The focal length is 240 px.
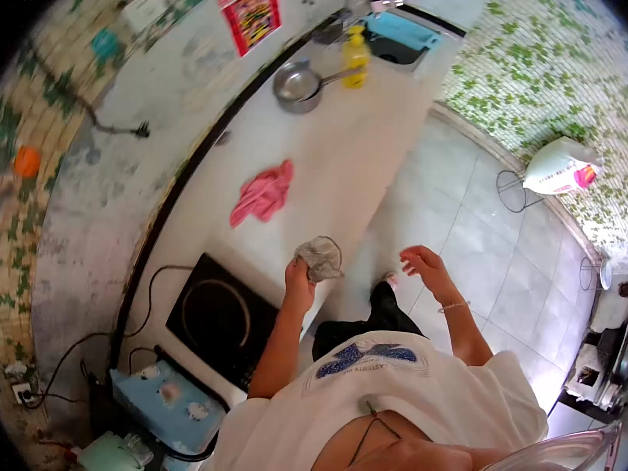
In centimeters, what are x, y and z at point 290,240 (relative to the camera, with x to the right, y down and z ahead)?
(-6.6, 1.3, 69.4)

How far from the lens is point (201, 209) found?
0.711m

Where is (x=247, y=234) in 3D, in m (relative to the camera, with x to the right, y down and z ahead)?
(-0.192, -0.005, 0.688)

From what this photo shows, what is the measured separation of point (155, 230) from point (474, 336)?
3.064 feet

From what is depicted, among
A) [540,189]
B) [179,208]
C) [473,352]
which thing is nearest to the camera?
[473,352]

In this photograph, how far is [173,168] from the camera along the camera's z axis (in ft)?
2.137

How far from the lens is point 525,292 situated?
4.422 feet

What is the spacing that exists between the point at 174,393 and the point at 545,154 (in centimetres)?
228.2

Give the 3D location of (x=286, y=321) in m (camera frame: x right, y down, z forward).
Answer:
(-0.052, 0.155, 0.417)

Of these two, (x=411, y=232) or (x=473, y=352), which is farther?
(x=411, y=232)

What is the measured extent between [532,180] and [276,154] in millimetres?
1565

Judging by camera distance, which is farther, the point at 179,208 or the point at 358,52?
the point at 179,208

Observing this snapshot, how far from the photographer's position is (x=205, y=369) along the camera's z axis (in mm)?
723

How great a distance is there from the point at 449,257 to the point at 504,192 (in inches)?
29.84

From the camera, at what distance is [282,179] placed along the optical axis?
695 mm

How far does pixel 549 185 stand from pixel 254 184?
1713 mm

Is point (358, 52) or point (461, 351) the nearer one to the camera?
point (461, 351)

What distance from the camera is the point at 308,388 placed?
27.0 centimetres

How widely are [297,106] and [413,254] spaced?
1.899 ft

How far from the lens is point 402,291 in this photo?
1360 millimetres

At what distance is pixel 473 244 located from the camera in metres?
1.397

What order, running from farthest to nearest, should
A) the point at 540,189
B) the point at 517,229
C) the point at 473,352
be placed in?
the point at 517,229 > the point at 540,189 > the point at 473,352

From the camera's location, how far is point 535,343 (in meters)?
1.229
